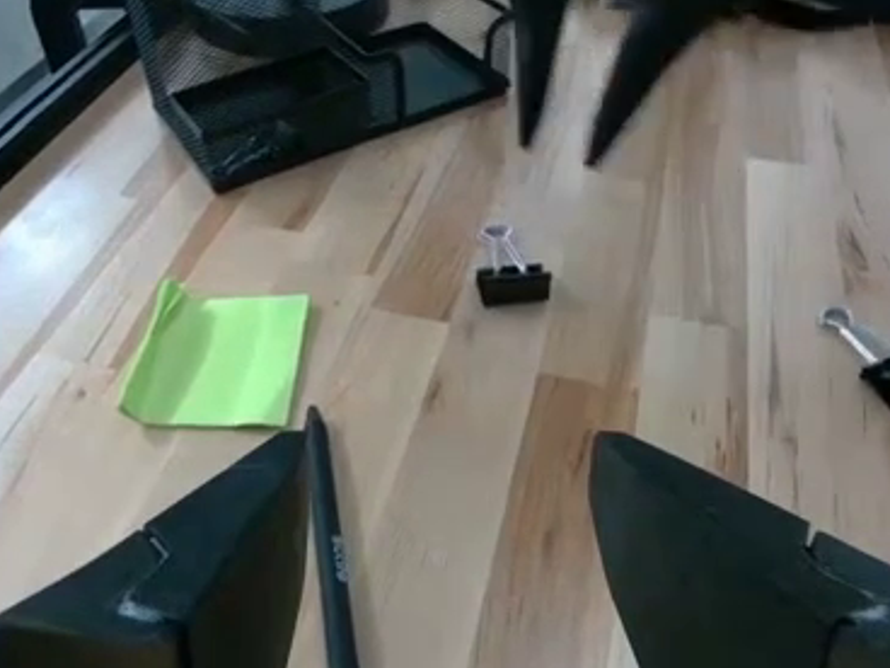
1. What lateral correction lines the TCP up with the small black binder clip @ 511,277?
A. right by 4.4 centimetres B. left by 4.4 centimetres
A.
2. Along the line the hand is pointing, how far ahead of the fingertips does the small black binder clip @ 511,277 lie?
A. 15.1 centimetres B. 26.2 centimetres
B.
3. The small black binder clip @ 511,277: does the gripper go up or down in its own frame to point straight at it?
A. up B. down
B.
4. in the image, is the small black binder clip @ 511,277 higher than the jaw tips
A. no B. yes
B.
